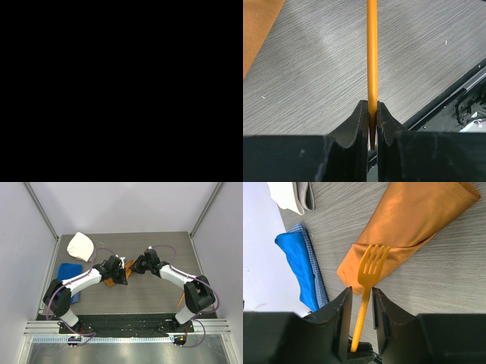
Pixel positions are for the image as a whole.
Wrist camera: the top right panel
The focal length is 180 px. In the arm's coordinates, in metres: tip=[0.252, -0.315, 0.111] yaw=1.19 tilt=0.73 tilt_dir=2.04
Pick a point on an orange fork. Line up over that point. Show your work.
Orange fork: pixel (371, 39)
Where the gripper would land: (333, 73)
Gap right in the image ≈ -0.015 m, ignoring height (the point only appears right of the landing spot because of the viewpoint)
Gap up in the image ≈ 0.056 m
Image right, in the arm's axes = (cos(yaw), sin(yaw)) = (cos(1.19), sin(1.19)) = (0.372, 0.928)
Image up, in the arm's axes = (-sin(yaw), cos(yaw)) = (-0.928, 0.372)
Move = gap right × image right + gap up × image up = -0.015 × (0.372, 0.928) + 0.056 × (-0.928, 0.372) = (-0.058, 0.007) m
Goal = tip + move = (0.252, -0.315) + (-0.058, 0.007) = (0.194, -0.308) m
Distance to move = √((-0.058)² + 0.007²) = 0.058 m
Lined up to begin with (within 0.02 m)? 0.058 ≥ 0.02, so no
